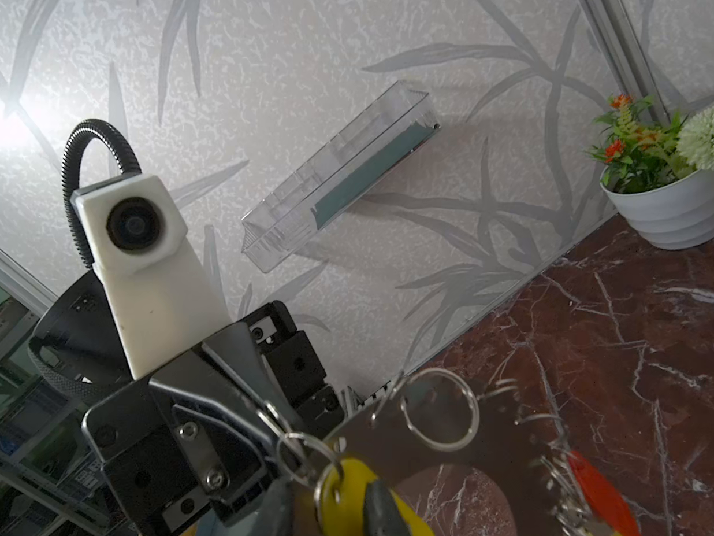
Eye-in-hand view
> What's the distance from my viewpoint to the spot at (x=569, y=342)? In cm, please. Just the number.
59.5
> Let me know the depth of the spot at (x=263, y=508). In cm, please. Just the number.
7.7
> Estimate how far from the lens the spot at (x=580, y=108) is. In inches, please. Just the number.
28.6
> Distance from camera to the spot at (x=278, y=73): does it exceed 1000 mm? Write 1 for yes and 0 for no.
0
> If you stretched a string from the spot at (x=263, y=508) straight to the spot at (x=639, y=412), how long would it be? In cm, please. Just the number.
53.0
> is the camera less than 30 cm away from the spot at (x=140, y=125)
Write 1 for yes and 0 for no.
0
